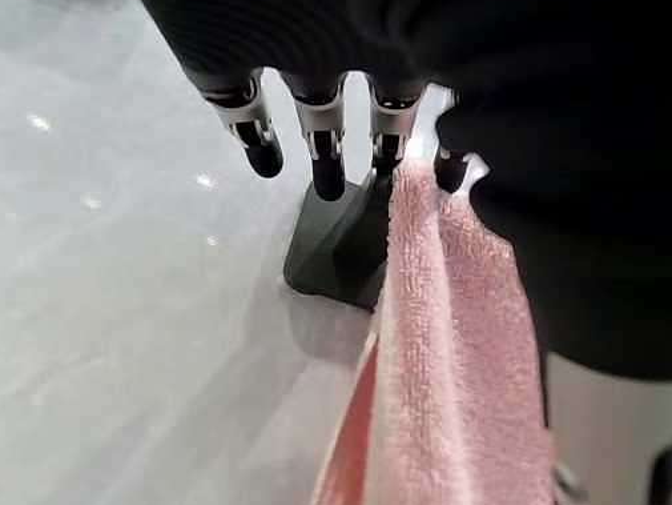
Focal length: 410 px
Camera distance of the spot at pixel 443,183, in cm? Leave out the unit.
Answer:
16.8
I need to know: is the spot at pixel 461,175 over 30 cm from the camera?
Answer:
Nope.
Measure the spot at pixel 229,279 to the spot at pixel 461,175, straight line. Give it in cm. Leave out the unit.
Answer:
12.3
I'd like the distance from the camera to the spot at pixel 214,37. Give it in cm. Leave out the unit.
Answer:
8.4
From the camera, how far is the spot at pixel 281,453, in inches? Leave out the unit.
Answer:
7.6
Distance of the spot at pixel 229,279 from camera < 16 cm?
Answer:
Nope.
